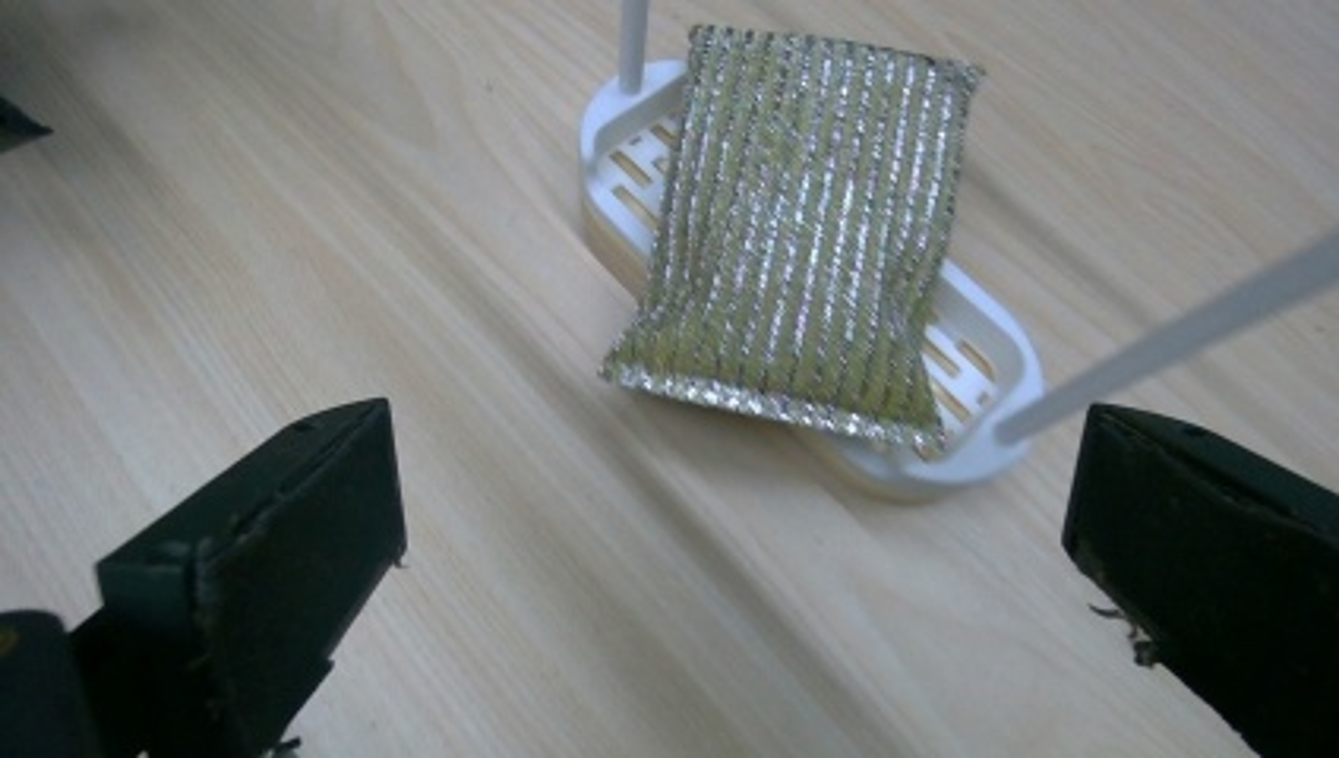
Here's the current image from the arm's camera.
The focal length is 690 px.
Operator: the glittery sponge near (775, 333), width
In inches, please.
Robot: 3.3 in
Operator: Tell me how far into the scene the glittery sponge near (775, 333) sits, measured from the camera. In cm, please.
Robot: 18.8 cm
